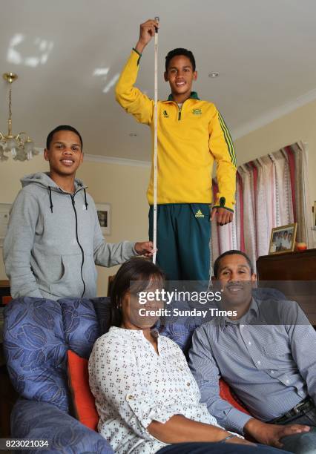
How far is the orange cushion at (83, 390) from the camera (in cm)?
152.4
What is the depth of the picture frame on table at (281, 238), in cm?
439.5
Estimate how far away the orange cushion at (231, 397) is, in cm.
184.0
